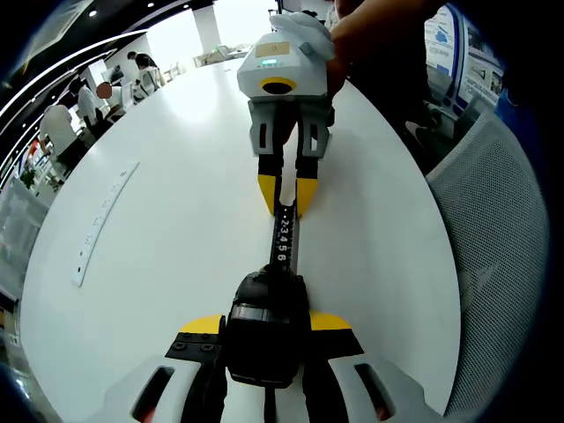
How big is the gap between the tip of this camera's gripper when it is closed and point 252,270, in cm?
7.1

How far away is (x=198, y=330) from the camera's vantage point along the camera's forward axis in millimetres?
86

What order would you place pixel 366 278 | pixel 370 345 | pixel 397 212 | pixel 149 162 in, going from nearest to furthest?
pixel 370 345 → pixel 366 278 → pixel 397 212 → pixel 149 162

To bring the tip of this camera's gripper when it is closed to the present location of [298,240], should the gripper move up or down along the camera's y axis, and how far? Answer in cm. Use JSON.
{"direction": "up", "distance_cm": 4.1}

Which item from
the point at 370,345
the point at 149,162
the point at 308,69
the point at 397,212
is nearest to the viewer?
the point at 308,69

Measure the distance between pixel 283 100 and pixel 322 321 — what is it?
0.643ft

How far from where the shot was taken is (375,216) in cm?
19.9

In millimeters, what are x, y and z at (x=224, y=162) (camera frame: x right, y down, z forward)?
(-74, -95, 277)

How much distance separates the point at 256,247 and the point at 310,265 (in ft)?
0.196

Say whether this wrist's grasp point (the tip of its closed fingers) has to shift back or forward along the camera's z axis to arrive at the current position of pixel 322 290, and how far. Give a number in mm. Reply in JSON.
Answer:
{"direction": "forward", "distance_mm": 49}

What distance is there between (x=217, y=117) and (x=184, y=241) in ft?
1.062

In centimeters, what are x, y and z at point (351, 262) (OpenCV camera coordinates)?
(8.1, 4.0, 17.5)

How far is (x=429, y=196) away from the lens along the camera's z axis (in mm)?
206

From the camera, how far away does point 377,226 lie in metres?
0.192

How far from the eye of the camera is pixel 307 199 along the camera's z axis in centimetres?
19.8

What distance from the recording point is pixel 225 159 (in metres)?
0.280

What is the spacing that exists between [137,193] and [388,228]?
1.292 ft

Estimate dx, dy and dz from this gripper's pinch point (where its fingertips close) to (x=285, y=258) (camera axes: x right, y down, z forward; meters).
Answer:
(0.009, -0.024, 0.065)

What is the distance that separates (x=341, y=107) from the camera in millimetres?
358

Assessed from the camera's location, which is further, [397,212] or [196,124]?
[196,124]

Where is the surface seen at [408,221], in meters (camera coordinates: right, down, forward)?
(0.172, -0.002, 0.190)

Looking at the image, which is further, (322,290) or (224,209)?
(224,209)

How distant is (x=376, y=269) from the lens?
16.7 centimetres

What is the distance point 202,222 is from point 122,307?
6.39 inches

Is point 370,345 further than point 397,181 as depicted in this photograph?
No

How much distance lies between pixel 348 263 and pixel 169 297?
194 mm

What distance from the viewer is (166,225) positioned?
0.225 metres
